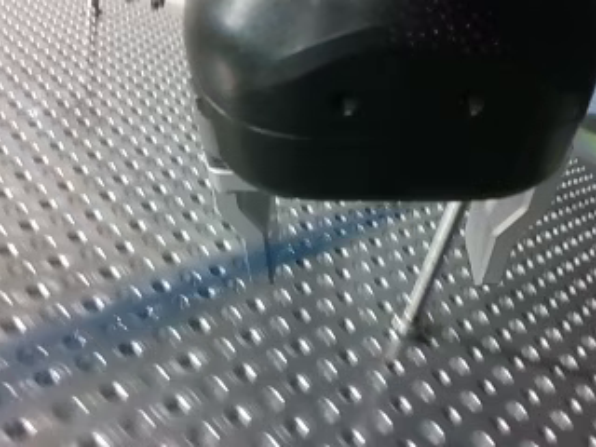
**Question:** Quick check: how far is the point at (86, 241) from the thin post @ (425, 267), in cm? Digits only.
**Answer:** 14.6

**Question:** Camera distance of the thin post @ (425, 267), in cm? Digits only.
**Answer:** 23.7

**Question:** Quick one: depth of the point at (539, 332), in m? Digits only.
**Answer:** 0.276

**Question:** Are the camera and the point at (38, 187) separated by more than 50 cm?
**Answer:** No.

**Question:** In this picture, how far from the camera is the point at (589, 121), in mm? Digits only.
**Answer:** 773

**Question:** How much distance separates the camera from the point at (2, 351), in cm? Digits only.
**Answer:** 18.9

